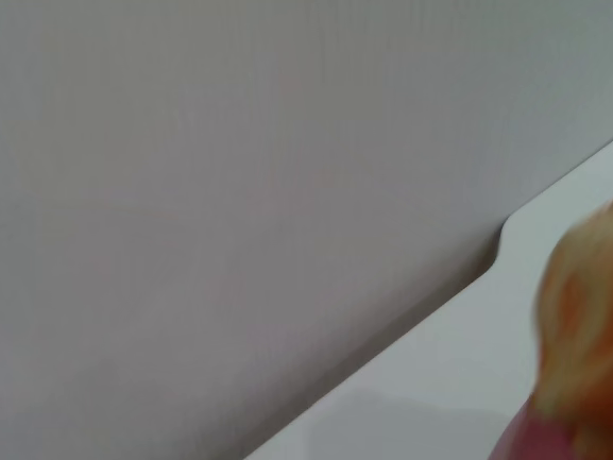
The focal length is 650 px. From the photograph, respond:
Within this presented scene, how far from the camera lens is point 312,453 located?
349 mm

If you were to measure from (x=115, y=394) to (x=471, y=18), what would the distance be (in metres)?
0.24

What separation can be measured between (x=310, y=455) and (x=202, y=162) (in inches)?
7.19

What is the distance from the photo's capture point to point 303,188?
0.982 ft

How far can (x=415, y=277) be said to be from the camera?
0.43m

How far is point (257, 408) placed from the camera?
0.38 m

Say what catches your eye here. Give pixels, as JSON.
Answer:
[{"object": "bread", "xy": [602, 336]}]

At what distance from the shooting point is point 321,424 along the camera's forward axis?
361 mm

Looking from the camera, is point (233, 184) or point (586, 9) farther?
point (586, 9)

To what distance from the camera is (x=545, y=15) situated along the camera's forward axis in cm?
36.1

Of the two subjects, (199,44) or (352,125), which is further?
(352,125)

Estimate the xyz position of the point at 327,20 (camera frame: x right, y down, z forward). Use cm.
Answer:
(0.8, -8.1, 25.4)

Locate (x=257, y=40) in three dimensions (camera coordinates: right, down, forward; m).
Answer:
(-0.018, -0.068, 0.236)

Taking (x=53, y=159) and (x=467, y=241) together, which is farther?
(x=467, y=241)

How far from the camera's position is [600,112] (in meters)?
0.49

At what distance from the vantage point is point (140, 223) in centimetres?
24.5

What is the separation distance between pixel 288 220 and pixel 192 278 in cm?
5.4

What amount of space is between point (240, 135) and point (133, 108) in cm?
5.0
